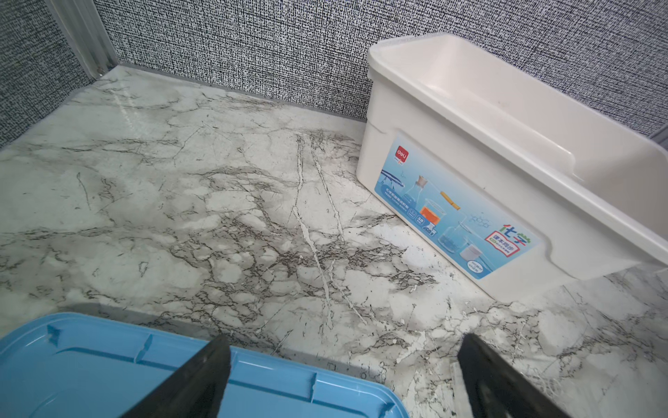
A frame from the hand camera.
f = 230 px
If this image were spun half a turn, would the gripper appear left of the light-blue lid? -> yes
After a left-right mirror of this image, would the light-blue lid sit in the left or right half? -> right
